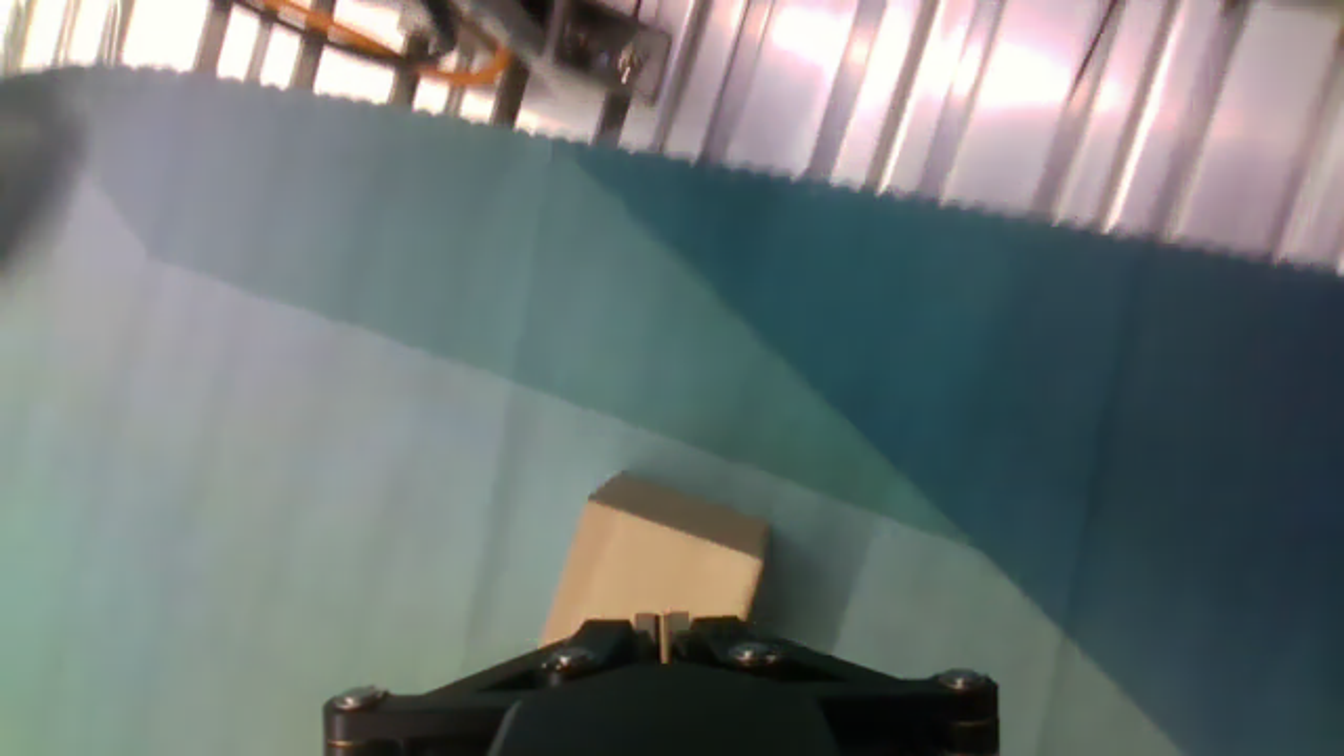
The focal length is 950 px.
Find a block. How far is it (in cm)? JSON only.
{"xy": [664, 549], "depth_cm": 30.2}
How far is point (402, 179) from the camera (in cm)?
36.6
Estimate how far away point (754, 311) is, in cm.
35.3
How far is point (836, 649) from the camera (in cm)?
35.5
